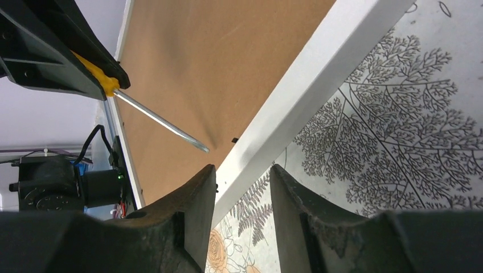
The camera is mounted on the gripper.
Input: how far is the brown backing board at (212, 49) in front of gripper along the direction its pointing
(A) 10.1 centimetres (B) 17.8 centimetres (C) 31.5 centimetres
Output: (A)
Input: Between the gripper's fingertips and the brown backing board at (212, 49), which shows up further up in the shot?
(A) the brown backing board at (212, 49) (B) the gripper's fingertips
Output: (A)
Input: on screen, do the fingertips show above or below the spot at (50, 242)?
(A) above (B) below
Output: (A)
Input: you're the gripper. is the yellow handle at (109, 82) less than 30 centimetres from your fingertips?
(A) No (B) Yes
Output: (B)
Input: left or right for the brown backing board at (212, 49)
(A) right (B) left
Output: (B)
